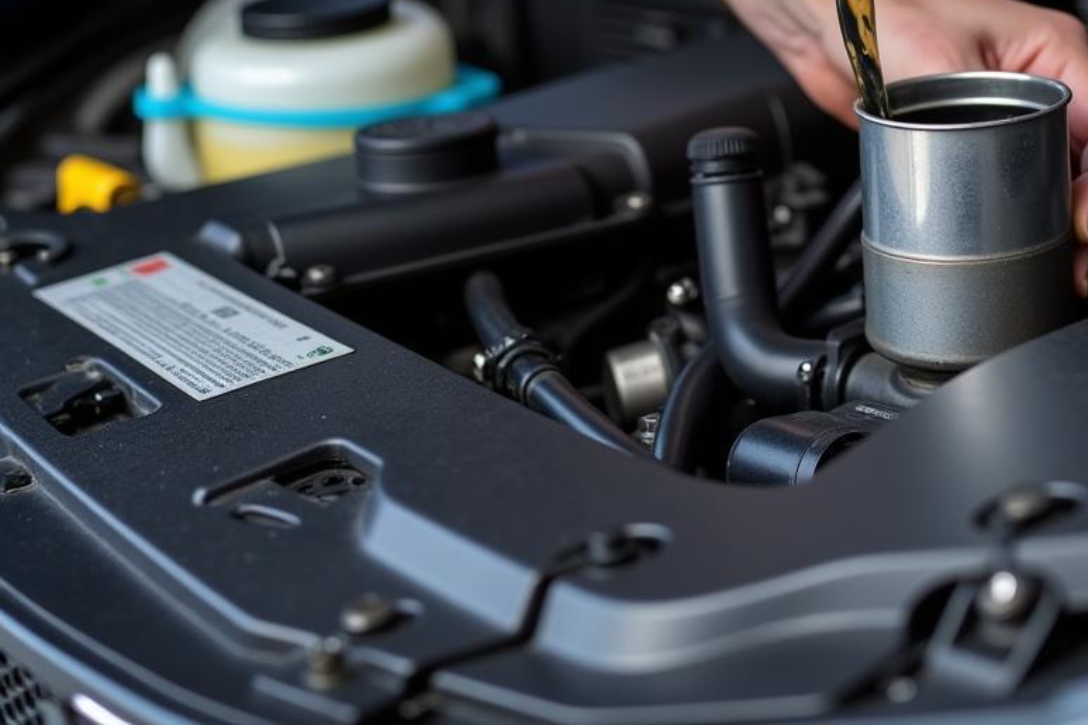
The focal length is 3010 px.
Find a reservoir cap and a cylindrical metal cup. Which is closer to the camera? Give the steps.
Reservoir cap: at (317, 13), depth ≈ 141.7 cm
Cylindrical metal cup: at (966, 217), depth ≈ 101.5 cm
Comparison: 101.5 < 141.7
Closer to the camera: cylindrical metal cup
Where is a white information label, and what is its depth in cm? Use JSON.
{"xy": [187, 325], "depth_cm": 113.9}
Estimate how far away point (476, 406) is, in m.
1.028
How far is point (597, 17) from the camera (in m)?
1.581
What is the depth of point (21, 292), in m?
1.208
